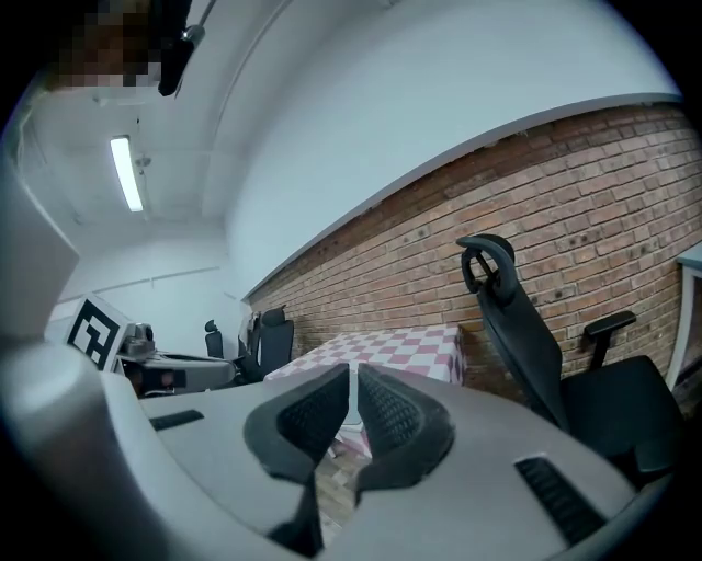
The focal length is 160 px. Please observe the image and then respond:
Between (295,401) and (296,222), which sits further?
(296,222)

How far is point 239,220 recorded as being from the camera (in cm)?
198.3

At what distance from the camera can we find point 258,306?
2412mm

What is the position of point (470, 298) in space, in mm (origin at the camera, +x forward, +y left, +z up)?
(630, -506, -77)

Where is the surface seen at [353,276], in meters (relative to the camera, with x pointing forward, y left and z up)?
(1.032, -0.005, 0.026)

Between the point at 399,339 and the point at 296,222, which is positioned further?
the point at 296,222

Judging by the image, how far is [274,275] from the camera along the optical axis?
178.4 centimetres

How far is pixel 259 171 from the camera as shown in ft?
4.585

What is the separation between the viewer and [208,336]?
200.7 centimetres

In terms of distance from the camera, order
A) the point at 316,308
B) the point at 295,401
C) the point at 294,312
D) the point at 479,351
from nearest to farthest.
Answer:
1. the point at 295,401
2. the point at 479,351
3. the point at 316,308
4. the point at 294,312

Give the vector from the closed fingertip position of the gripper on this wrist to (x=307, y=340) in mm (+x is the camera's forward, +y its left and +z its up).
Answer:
(1447, 439, -533)

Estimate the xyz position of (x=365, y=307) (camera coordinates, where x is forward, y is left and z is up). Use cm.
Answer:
(101.1, -7.9, -16.3)

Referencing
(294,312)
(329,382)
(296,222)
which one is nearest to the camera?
(329,382)

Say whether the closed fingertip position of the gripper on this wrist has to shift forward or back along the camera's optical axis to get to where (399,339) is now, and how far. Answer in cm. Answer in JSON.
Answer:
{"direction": "forward", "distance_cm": 65.0}

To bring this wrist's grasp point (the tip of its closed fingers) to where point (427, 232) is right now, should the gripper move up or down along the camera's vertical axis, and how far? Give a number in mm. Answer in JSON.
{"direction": "up", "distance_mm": 273}

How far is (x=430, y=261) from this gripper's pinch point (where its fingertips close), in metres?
0.726

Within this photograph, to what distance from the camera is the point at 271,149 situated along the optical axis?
3.921ft

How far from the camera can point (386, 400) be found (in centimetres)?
7.4

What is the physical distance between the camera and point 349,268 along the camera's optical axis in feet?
3.436

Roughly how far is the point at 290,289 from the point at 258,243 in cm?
62.3

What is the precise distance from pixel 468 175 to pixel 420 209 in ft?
0.847

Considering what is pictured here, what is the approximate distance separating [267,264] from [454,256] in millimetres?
1575

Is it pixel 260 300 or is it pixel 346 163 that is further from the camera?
pixel 260 300

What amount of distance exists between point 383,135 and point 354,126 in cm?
19.9

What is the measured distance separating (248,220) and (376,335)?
75.68 inches

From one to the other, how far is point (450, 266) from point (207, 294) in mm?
3369

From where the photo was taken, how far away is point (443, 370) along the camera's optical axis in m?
0.408
